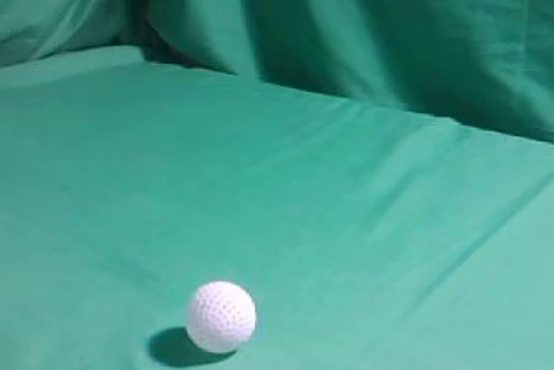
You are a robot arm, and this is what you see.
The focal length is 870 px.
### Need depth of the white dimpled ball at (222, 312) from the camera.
47.4 cm.

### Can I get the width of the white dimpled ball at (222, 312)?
3.7 cm.

